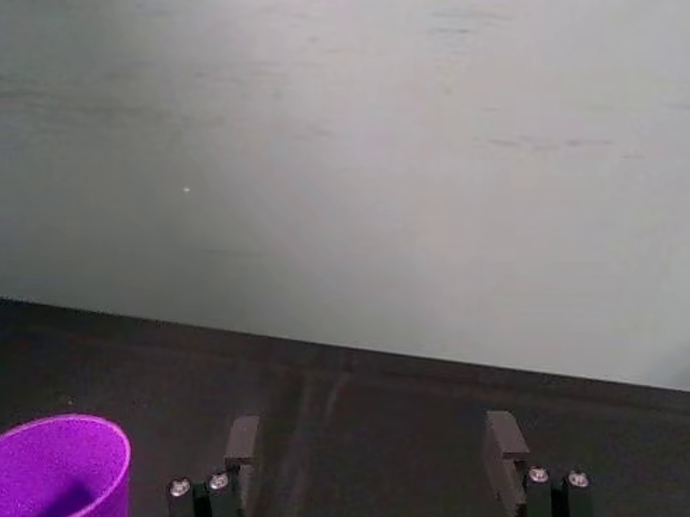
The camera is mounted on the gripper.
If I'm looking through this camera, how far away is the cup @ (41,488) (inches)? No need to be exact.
about 9 in
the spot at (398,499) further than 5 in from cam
yes
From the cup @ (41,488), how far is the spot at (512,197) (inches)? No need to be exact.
about 23 in
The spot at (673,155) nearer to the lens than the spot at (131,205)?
yes
